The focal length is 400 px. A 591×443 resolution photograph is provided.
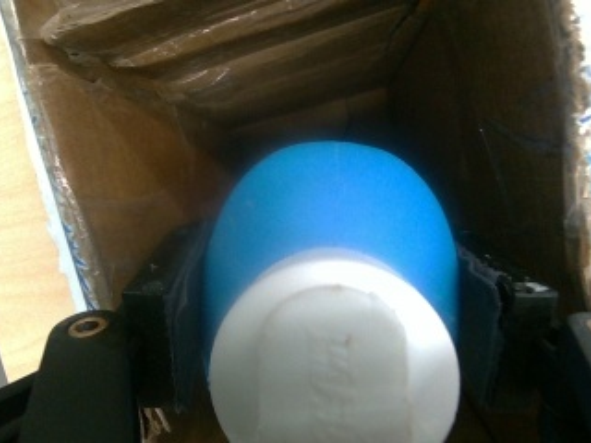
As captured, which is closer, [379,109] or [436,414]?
[436,414]

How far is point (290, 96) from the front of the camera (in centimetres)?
19.2

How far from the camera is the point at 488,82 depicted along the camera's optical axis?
0.099 meters

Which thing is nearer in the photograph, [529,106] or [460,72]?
[529,106]

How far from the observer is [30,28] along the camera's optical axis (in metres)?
0.084

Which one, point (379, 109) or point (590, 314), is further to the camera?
point (379, 109)

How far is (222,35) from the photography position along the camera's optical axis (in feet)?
0.374

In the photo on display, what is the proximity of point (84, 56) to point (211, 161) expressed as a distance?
0.266 feet

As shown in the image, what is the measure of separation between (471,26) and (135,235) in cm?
9.6

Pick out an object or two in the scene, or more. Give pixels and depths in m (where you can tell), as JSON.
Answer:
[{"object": "rounded plastic bottle", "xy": [331, 229]}, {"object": "folds", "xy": [167, 56], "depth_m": 0.116}, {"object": "white cap", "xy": [335, 357], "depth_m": 0.062}]

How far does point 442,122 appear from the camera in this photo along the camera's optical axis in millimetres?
126

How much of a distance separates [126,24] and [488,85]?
0.287 ft

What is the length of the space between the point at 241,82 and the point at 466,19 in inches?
3.21

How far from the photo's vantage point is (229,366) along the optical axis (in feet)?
0.209

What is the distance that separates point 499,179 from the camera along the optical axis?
0.082 meters

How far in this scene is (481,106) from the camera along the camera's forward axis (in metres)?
0.095

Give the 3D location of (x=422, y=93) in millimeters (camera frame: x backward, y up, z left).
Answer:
(-157, 50, -49)

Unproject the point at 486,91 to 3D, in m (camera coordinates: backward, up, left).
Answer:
(-0.100, 0.032, -0.047)
